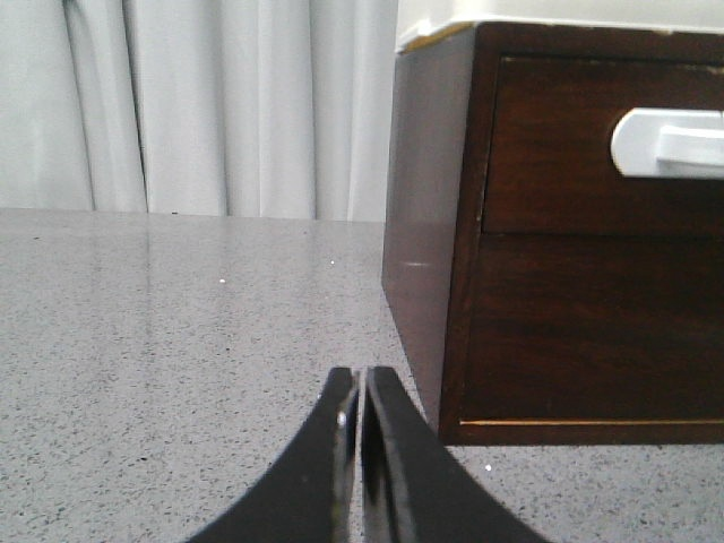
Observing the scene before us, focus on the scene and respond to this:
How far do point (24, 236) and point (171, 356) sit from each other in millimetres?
366

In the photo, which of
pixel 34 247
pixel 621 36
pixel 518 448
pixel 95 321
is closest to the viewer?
pixel 621 36

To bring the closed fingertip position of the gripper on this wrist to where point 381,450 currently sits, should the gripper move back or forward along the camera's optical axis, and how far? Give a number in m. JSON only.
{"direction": "back", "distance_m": 0.031}

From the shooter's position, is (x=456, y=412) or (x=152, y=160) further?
(x=152, y=160)

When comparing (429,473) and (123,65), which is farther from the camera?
(123,65)

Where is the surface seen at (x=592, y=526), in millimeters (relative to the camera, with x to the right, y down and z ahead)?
(102, 123, 250)

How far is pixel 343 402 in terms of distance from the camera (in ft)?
0.311

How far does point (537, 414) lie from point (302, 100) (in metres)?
0.540

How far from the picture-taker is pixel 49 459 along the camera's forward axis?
0.275 m

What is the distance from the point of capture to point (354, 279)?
0.549 metres

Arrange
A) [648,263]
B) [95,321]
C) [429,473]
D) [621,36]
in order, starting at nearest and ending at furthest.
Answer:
[429,473] → [621,36] → [648,263] → [95,321]

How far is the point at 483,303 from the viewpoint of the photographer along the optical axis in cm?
27.9

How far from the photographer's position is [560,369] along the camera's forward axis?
29.3 centimetres

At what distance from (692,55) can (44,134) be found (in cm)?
74.0

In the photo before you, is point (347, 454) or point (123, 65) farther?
point (123, 65)

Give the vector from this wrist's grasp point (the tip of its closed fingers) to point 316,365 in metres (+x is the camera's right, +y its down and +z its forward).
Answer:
(-0.031, 0.046, 0.262)

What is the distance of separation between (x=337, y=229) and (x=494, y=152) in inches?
19.27

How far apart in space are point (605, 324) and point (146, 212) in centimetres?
65.1

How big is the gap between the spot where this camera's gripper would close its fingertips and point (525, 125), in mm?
183

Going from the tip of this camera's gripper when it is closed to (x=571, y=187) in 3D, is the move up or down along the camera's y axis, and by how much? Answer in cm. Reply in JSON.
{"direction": "up", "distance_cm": 6.2}

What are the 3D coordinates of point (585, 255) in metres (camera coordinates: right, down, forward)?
(0.110, 0.003, 0.276)

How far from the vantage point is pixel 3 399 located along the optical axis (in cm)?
32.4

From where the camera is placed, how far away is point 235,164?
767 millimetres

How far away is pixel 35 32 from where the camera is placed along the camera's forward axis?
688 millimetres

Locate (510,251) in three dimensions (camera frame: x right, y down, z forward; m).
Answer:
(0.072, 0.001, 0.273)

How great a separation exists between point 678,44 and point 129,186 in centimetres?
68.3

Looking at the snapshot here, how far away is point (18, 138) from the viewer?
730 mm
